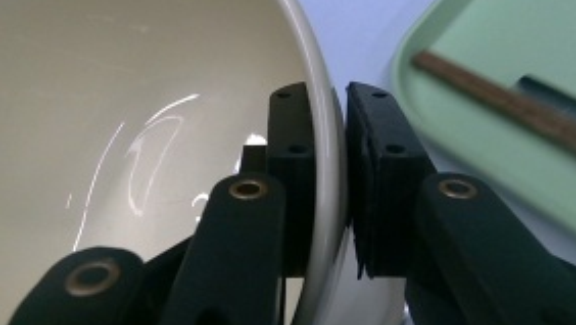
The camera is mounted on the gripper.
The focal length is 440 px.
Compute the depth of the bowl at [74, 150] in camera coordinates. (Use "unknown" if it's out of view.)

18.1 centimeters

Depth ordering question: the point at [45, 236] in front of the point at [246, 260] relative to the camera? Return a boolean.

false

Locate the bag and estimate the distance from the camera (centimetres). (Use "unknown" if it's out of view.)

unknown

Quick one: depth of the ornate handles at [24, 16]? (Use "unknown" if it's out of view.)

unknown

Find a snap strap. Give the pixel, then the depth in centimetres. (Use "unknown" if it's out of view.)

unknown

